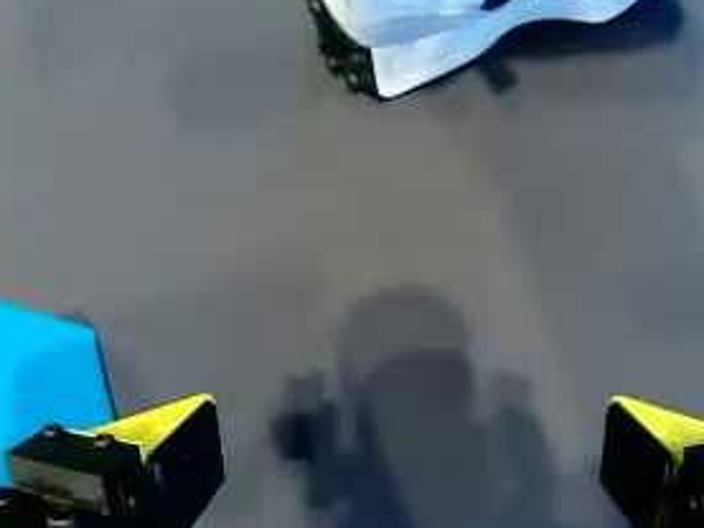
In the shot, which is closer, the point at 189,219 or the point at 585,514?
the point at 585,514

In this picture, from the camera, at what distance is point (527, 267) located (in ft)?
0.91

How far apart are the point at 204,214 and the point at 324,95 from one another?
0.10 m

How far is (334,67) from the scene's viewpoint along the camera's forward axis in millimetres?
308

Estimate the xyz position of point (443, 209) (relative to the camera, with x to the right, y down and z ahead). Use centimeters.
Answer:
(5.0, -3.0, 29.0)

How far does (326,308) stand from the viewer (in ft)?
0.94

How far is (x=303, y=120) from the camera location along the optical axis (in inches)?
12.28

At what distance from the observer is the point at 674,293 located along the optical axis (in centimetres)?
26.3

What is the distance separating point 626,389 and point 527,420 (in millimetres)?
57

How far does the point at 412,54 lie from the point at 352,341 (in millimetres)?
161

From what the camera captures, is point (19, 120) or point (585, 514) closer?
point (585, 514)

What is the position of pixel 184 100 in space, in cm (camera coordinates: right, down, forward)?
(-11.1, -10.3, 32.6)

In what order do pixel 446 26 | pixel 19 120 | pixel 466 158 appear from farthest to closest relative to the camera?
1. pixel 19 120
2. pixel 466 158
3. pixel 446 26

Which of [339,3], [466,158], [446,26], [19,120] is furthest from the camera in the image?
[19,120]

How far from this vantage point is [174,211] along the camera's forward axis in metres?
0.31

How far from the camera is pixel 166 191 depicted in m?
0.31

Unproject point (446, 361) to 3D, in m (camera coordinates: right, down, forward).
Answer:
(0.048, 0.051, 0.272)

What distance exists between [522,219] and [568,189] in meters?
0.03

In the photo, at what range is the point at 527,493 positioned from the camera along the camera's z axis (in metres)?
0.25

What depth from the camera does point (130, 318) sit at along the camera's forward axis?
0.973 feet

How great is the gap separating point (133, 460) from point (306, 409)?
208 mm

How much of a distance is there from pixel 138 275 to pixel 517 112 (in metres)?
0.24
